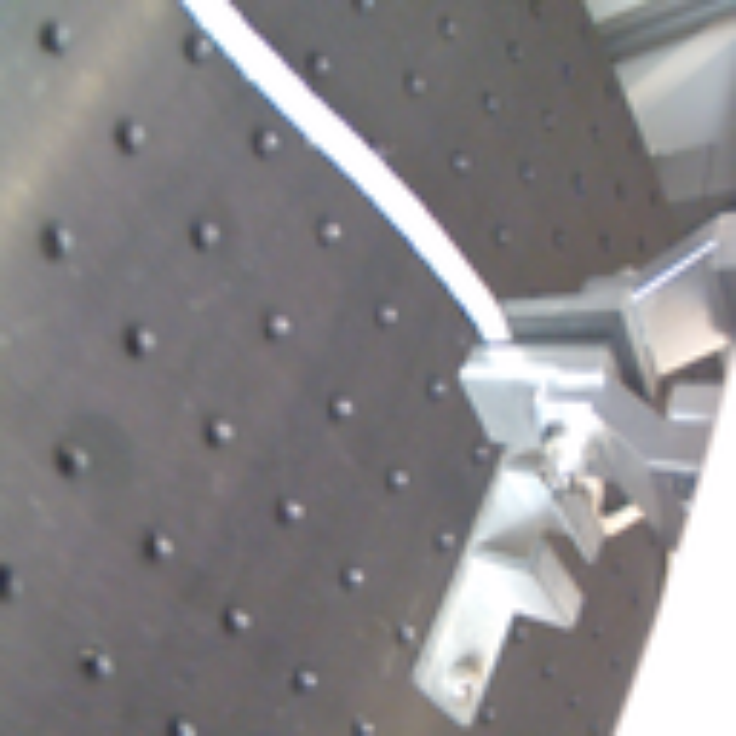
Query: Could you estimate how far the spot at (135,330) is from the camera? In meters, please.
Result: About 0.126 m from the camera.
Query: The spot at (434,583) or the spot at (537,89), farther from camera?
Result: The spot at (537,89) is further.
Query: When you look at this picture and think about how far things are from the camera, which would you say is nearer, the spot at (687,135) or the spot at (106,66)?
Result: the spot at (106,66)
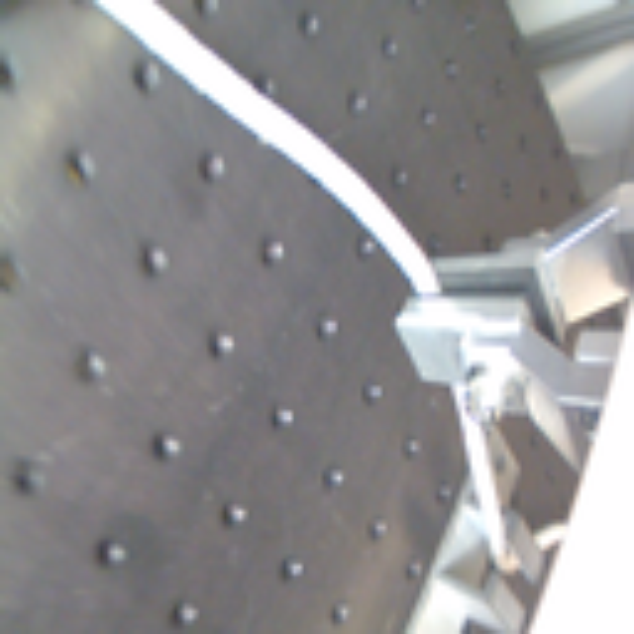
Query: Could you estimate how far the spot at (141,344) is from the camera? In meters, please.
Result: About 0.119 m from the camera.
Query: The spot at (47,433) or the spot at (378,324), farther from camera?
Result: The spot at (378,324) is further.
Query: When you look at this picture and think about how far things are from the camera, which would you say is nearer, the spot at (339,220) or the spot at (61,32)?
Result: the spot at (61,32)
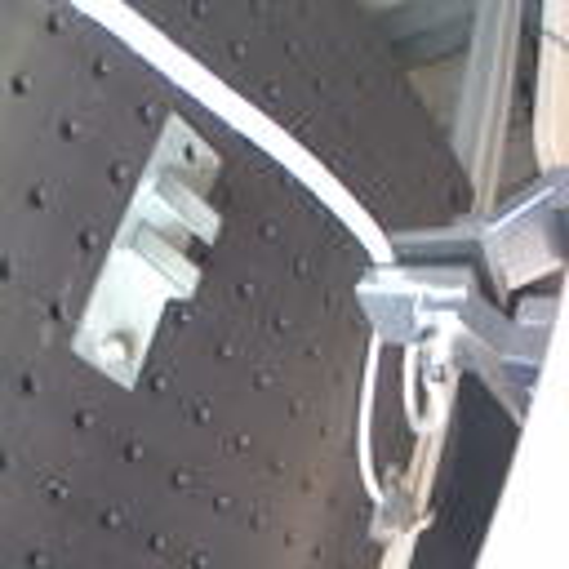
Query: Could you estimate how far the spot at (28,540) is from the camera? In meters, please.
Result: About 0.159 m from the camera.
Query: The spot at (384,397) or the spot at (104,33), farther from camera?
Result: The spot at (384,397) is further.
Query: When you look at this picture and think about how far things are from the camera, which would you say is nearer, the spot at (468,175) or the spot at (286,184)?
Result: the spot at (286,184)
